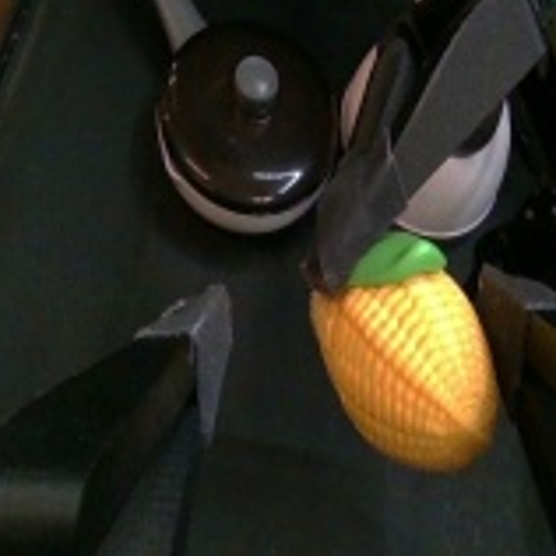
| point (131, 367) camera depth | 10.4 cm |
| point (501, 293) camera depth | 12.6 cm |
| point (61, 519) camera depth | 7.4 cm |
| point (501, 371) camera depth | 13.1 cm |
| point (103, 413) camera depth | 9.1 cm |
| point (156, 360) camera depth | 10.6 cm |
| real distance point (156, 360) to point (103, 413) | 1.6 cm |
